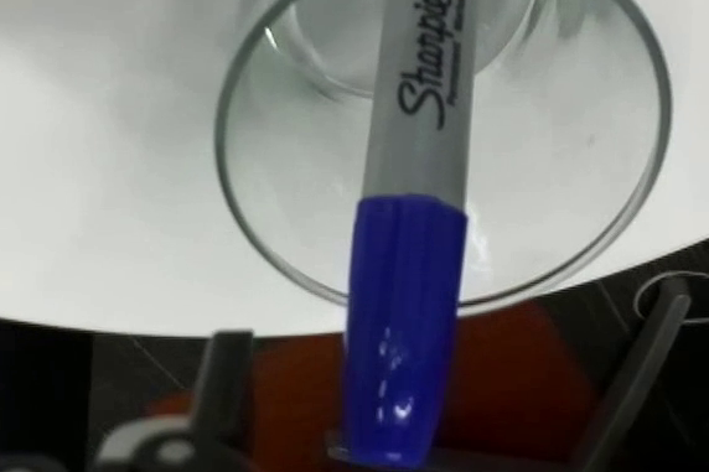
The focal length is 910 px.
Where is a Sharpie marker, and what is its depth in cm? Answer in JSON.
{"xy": [413, 200], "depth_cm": 17.6}
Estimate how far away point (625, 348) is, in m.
1.330
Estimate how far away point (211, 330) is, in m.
0.316
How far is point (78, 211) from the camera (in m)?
0.282
